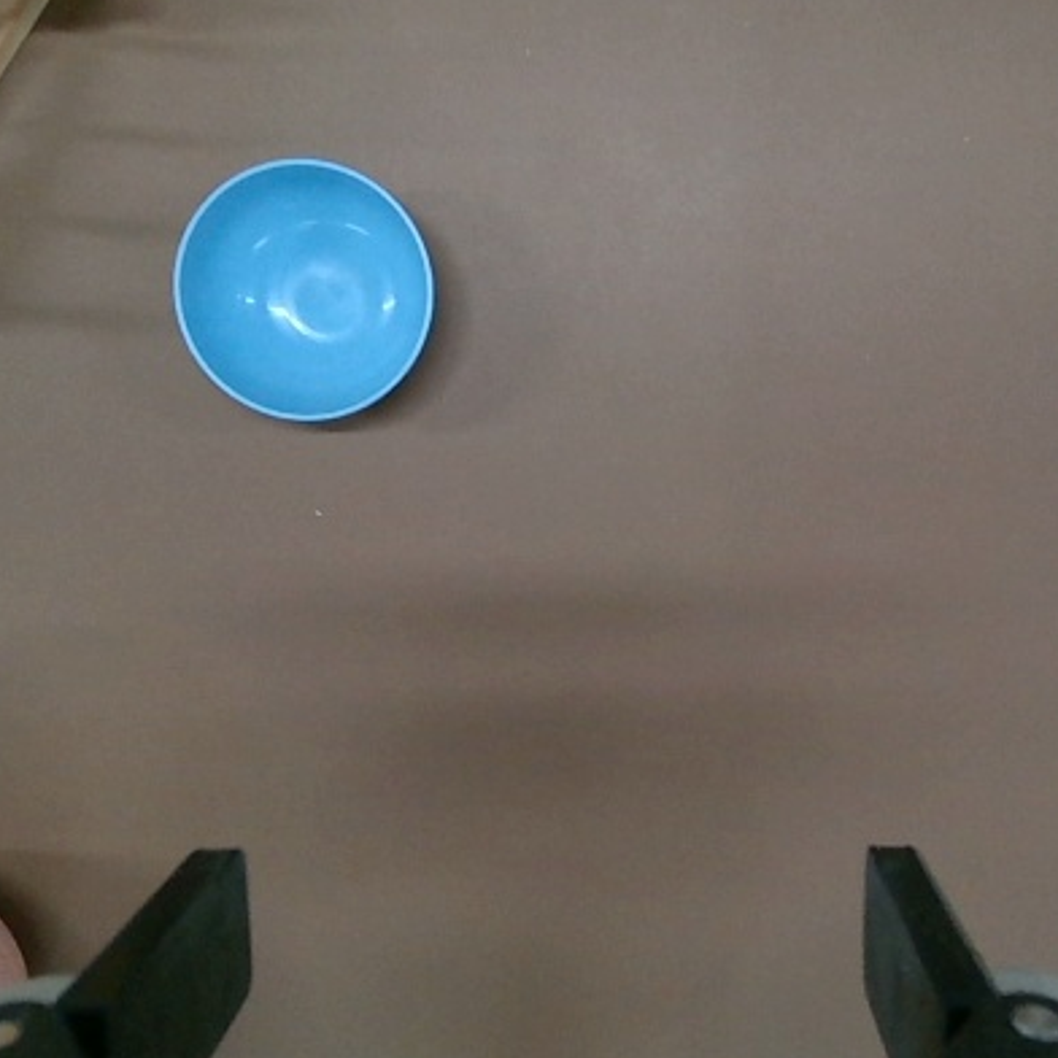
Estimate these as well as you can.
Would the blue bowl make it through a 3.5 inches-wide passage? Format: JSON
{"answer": false}
